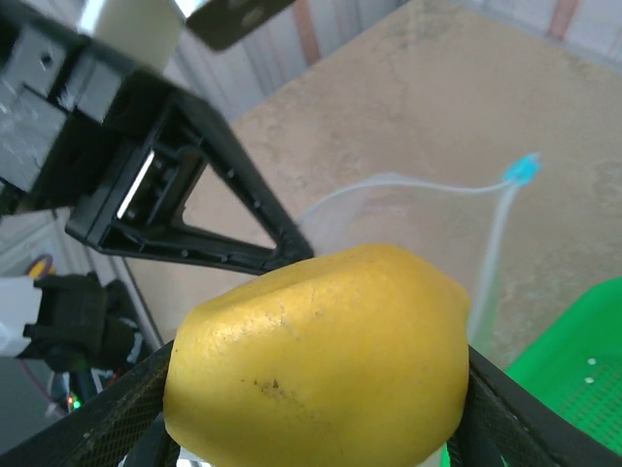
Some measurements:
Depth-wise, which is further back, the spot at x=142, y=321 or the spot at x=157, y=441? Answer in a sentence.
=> Comparing the spot at x=157, y=441 and the spot at x=142, y=321, the more distant object is the spot at x=142, y=321.
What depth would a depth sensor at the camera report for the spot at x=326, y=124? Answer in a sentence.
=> Looking through the camera, the spot at x=326, y=124 is about 0.60 m away.
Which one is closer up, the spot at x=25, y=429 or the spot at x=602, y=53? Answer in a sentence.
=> For the spot at x=25, y=429 versus the spot at x=602, y=53, closer to the camera is the spot at x=25, y=429.
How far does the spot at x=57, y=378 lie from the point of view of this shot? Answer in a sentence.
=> The spot at x=57, y=378 lies at roughly 0.49 m from the camera.
